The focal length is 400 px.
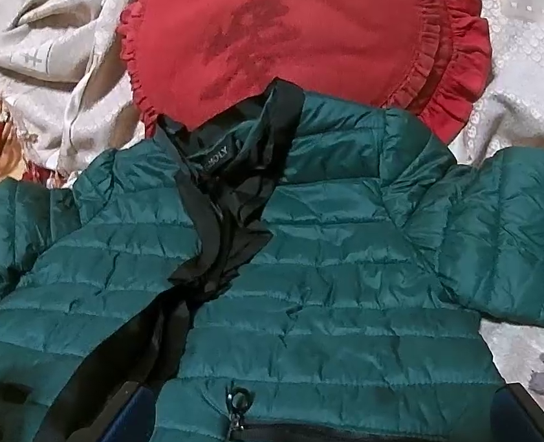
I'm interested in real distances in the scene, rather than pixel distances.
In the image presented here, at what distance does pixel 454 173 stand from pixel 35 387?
1.355 feet

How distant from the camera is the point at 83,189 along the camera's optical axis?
1.610 ft

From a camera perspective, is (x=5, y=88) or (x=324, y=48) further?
(x=5, y=88)

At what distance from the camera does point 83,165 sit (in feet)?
1.91

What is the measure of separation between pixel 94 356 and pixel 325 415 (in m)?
0.16

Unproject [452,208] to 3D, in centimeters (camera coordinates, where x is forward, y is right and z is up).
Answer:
(32.5, 15.6, 1.4)

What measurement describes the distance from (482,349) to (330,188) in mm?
218

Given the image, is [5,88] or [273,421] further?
[5,88]

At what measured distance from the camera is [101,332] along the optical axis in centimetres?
28.7

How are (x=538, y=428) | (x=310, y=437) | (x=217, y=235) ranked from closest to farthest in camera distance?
(x=538, y=428) → (x=310, y=437) → (x=217, y=235)

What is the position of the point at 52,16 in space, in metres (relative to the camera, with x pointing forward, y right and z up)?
(0.640, -0.448, 0.420)

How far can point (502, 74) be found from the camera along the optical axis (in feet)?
1.23

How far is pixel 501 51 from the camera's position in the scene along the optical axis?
0.39 m

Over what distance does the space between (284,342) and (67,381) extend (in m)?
0.14

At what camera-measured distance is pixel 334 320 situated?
0.27 meters

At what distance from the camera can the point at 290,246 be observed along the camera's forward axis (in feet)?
1.20

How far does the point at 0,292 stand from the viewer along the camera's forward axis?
1.227 ft

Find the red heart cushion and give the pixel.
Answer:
(306, 28)
